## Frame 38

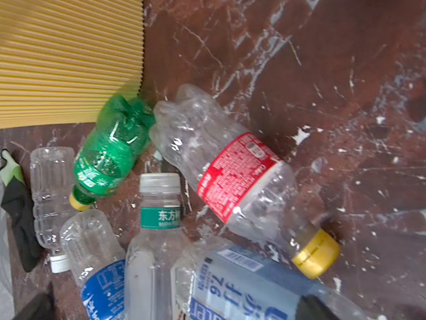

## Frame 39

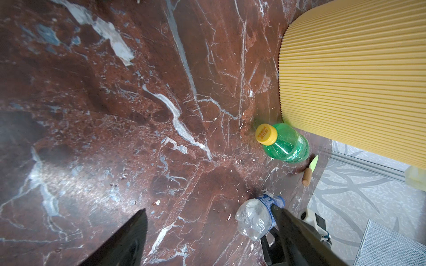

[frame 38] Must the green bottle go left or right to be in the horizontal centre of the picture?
right
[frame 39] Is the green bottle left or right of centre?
right
